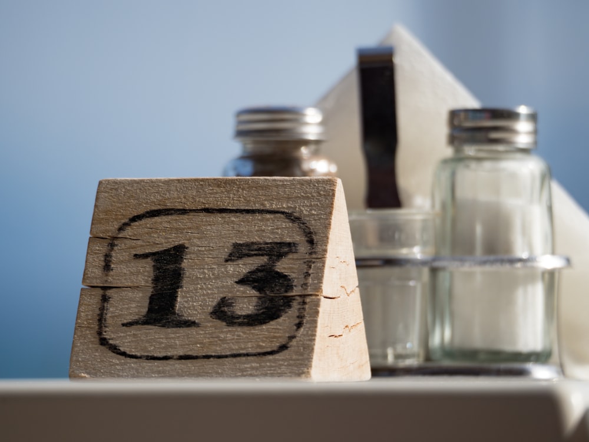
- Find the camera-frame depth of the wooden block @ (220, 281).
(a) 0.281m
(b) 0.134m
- a
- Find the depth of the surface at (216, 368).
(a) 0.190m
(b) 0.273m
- b
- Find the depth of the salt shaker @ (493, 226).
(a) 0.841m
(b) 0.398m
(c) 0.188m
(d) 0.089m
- b
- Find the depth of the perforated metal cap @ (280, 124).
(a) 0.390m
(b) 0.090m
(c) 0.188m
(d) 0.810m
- a
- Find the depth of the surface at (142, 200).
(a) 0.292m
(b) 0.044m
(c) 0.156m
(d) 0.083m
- a
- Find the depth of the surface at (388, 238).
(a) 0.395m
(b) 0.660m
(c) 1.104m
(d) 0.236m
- a
